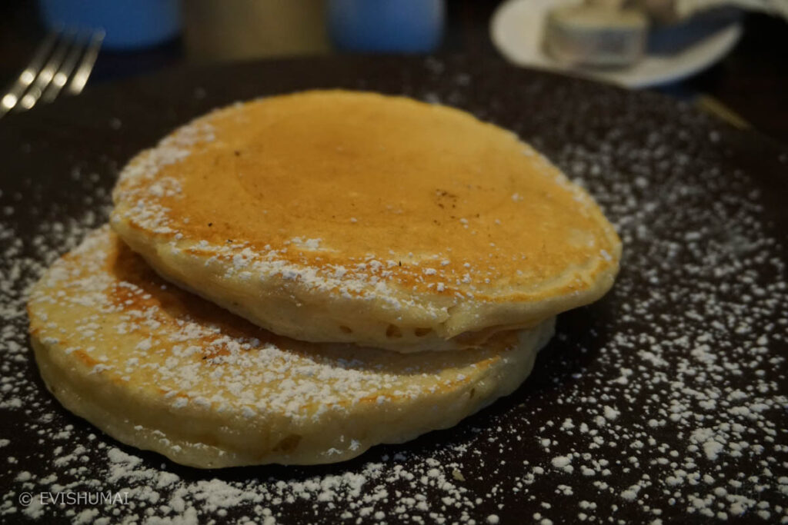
| length of the bottom pancake at pixel (241, 372) (cm) | 10.7 |
| approx. length of the top pancake at pixel (364, 220) (cm) | 11.9 |
| the top pancake at pixel (364, 220) depth value (cm) | 27.2 |
